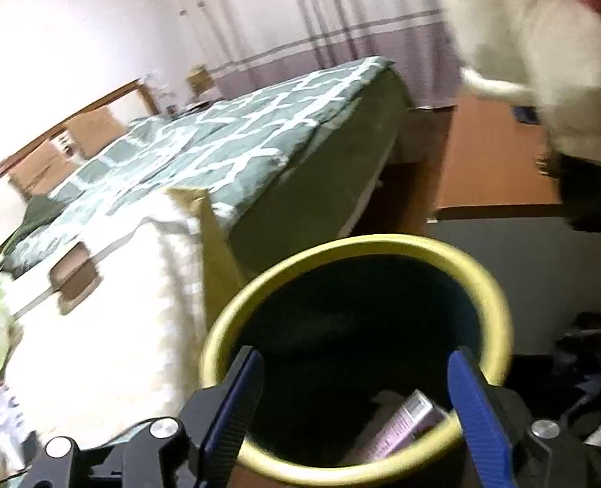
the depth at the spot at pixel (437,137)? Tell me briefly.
2.32 meters or so.
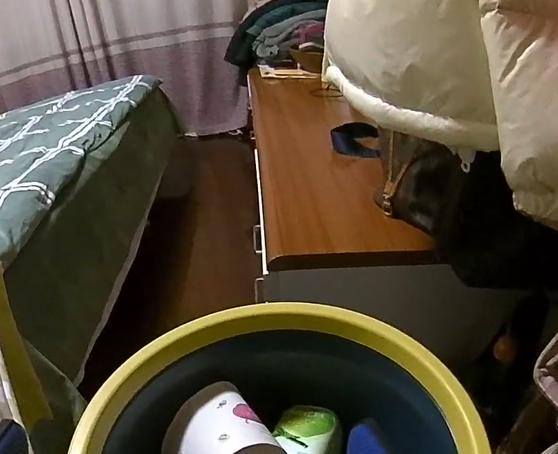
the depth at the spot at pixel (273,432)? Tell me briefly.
0.29 meters or so.
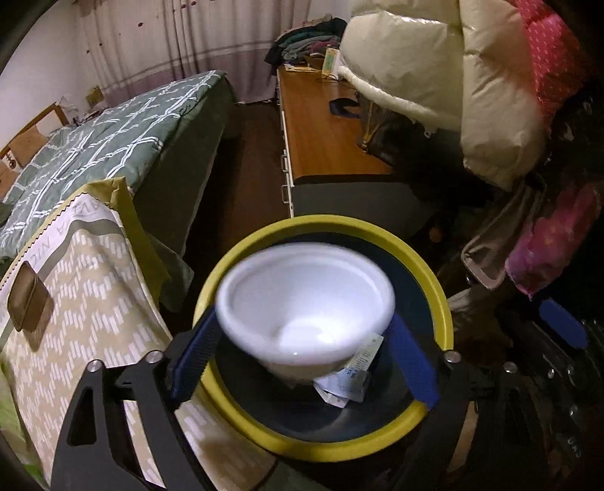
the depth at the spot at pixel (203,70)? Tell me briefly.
1.86 meters or so.
